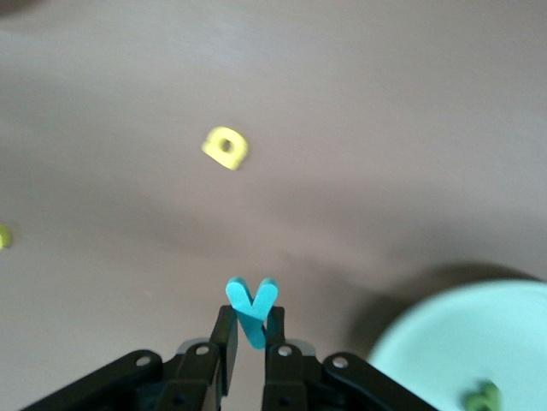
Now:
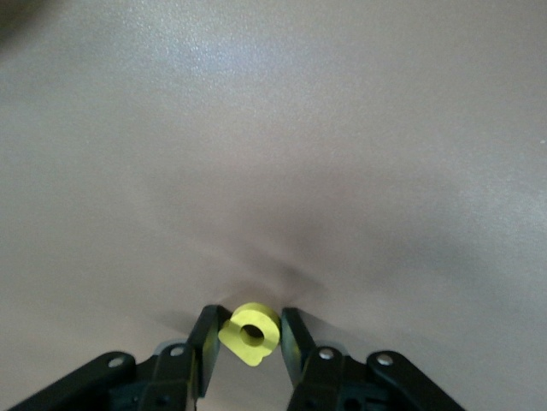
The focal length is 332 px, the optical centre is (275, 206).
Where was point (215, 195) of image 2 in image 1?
[192, 59]
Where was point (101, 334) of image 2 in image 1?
[136, 170]
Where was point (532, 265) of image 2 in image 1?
[397, 67]
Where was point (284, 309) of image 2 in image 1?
on the gripper
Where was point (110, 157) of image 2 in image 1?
[126, 47]
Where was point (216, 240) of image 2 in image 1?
[197, 89]
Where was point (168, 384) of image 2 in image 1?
on the gripper
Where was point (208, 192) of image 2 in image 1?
[187, 58]
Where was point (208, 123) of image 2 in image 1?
[181, 12]
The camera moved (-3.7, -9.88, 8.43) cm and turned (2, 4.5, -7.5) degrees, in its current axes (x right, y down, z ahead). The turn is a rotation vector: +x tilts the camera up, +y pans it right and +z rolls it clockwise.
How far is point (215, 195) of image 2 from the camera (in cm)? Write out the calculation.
Match in image 1: (192, 59)
Lens distortion: small
Without the rotation = (192, 59) rotated by (-2, -4.5, 7.5) degrees = (185, 59)
Disparity in y = 59 - 195 = -136 px
Pixels from centre = 59 - 206 = -147 px
Depth = (focal length * move down - pixels from centre * move ahead) / disparity = (332 * (-9.88) - (-147) * 8.43) / (-136) = (-3280.16 - (-1239.21)) / (-136) = -2040.95 / (-136) = 15.0 cm
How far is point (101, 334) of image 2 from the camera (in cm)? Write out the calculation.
Match in image 1: (136, 170)
Lens distortion: small
Without the rotation = (136, 170) rotated by (-2, -4.5, 7.5) degrees = (110, 160)
Disparity in y = 160 - 334 = -174 px
Pixels from centre = 160 - 206 = -46 px
Depth = (focal length * move down - pixels from centre * move ahead) / disparity = (332 * (-9.88) - (-46) * 8.43) / (-174) = (-3280.16 - (-387.78)) / (-174) = -2892.38 / (-174) = 16.6 cm
